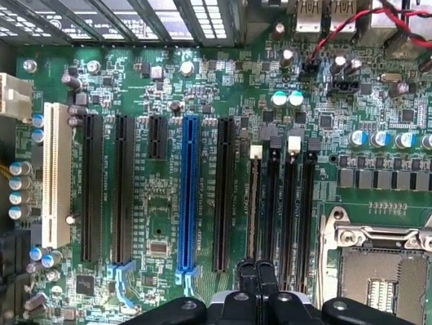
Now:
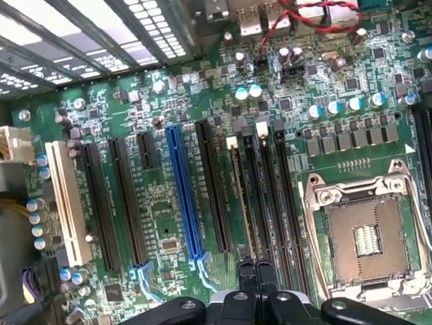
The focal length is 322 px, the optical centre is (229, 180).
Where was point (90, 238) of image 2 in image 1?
[72, 220]
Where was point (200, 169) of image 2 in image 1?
[213, 172]
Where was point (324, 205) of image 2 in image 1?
[343, 246]
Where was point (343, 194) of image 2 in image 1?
[367, 239]
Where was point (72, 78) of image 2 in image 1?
[92, 36]
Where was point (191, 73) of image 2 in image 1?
[227, 60]
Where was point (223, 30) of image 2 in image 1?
[275, 20]
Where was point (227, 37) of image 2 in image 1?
[278, 29]
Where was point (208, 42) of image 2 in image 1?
[254, 30]
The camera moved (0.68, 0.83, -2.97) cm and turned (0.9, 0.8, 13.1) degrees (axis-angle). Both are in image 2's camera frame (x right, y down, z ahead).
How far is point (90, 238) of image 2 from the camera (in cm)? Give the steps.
Match in image 1: (72, 220)
Lens distortion: small
Without the rotation = (72, 220) rotated by (-0.9, -0.8, -13.1) degrees = (80, 261)
Parallax in y = 261 - 238 = 23 px
Pixels from centre = 261 - 180 = 81 px
Depth = (focal length * move down - pixels from centre * move ahead) / parallax = (322 * 0.83 - 81 * (-2.97)) / 23 = (267.26 - (-240.57)) / 23 = 507.83 / 23 = 22.1 cm
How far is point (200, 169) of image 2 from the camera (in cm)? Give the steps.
Match in image 1: (213, 172)
Lens distortion: small
Without the rotation = (213, 172) rotated by (-0.9, -0.8, -13.1) degrees = (208, 181)
Parallax in y = 181 - 169 = 12 px
Pixels from centre = 181 - 180 = 1 px
Depth = (focal length * move down - pixels from centre * move ahead) / parallax = (322 * 0.83 - 1 * (-2.97)) / 12 = (267.26 - (-2.97)) / 12 = 270.23 / 12 = 22.5 cm
